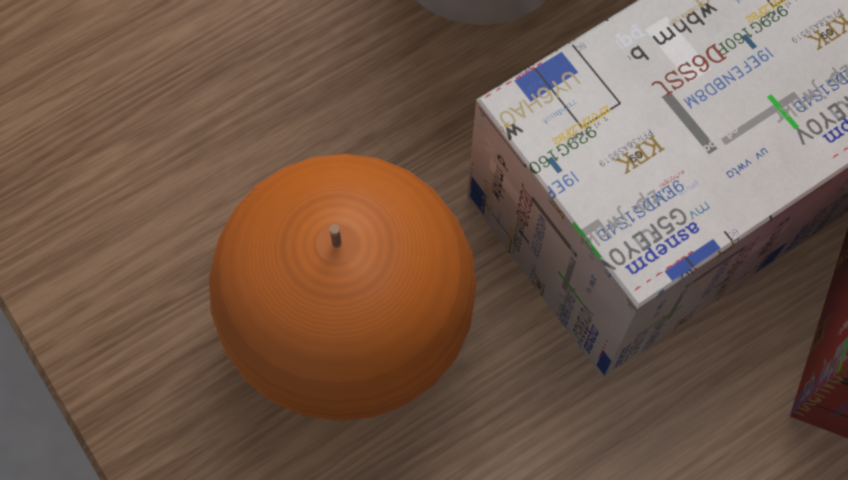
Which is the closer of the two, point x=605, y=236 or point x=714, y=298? point x=605, y=236
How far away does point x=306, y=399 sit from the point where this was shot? 14.0 inches
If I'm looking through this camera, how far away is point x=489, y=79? 17.3 inches
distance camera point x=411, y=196 14.1 inches
